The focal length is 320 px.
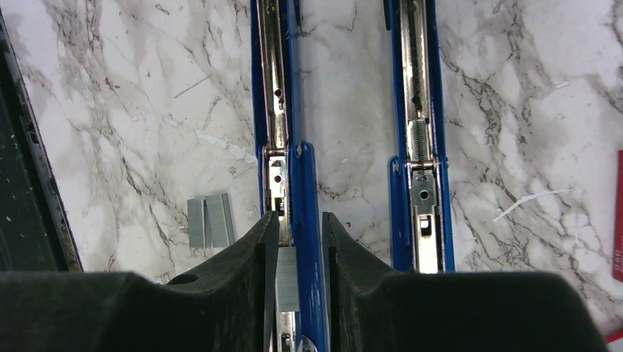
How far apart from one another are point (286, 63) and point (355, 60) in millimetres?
44

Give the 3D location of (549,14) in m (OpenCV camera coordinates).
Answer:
(0.127, -0.088, 0.169)

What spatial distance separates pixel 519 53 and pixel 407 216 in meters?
0.11

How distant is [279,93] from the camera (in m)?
0.18

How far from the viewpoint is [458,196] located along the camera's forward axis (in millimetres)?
183

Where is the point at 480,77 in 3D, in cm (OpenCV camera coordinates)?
(9.4, -5.7, 17.8)

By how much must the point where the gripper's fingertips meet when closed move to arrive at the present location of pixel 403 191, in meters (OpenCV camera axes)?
(0.053, -0.011, 0.018)

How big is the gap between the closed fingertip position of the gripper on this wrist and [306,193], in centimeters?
4.5

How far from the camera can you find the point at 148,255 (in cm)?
23.1

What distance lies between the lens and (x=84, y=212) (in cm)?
24.2

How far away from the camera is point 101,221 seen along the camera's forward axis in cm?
23.9

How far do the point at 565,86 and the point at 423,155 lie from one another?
0.09 meters

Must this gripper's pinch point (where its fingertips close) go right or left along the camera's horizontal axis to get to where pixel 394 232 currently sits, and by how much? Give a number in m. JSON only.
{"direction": "right", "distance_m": 0.052}

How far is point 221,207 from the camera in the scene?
8.22 inches

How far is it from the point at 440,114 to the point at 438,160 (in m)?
0.02

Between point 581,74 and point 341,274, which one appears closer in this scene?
point 341,274

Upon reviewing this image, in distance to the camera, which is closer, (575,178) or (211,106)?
(575,178)

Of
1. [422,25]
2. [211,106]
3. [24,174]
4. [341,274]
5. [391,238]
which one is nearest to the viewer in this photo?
[341,274]

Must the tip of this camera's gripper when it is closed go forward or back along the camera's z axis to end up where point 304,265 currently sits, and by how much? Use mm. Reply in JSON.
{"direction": "forward", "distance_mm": 40}

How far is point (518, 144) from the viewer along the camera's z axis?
17.5cm

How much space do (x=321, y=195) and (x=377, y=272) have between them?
0.407 ft

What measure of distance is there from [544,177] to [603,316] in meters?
0.08

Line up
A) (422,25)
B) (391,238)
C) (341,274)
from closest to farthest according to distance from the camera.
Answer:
(341,274) < (422,25) < (391,238)

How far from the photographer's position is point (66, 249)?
0.25 meters

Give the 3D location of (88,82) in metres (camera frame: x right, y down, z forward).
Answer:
(-0.169, -0.072, 0.237)

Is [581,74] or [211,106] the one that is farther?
[211,106]

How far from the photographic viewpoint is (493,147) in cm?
17.8
